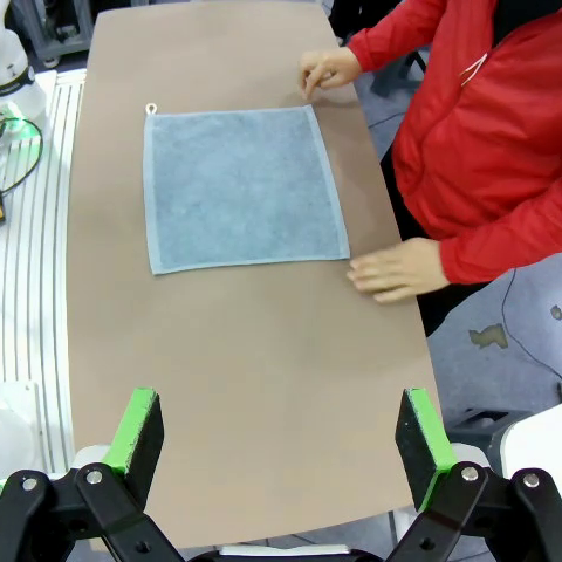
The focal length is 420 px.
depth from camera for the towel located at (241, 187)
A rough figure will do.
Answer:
The camera is 0.75 m from the towel located at (241, 187).
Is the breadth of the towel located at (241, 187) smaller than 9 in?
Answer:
no
